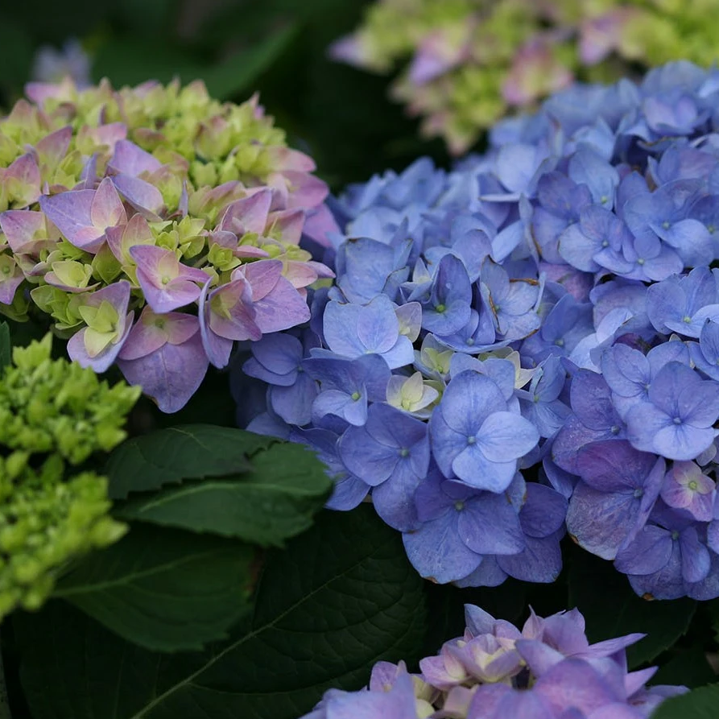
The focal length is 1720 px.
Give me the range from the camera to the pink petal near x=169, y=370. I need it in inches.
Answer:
17.1
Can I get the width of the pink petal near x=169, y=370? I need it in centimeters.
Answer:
2.3
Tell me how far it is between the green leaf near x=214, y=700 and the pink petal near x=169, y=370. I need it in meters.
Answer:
0.088
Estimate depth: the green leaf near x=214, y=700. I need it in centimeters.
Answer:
45.0
